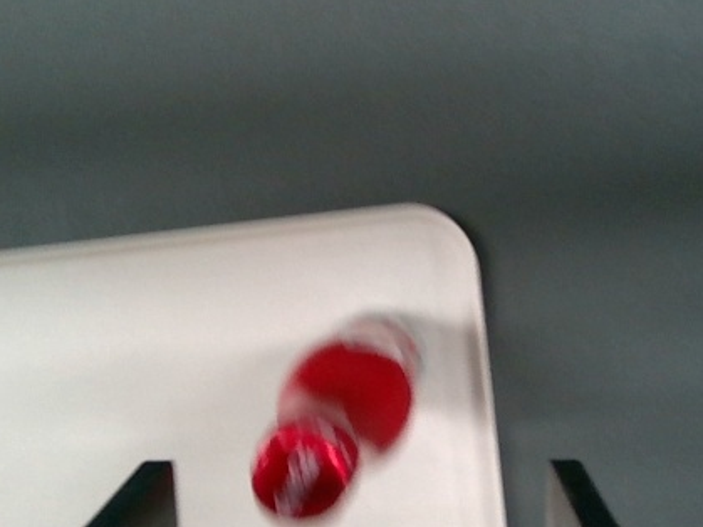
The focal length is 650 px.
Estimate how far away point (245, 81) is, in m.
0.356
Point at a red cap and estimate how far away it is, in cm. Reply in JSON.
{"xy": [307, 462], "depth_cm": 17.5}
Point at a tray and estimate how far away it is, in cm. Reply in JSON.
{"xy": [20, 376], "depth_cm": 36.7}
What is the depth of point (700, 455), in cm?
34.0
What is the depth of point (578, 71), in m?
0.343
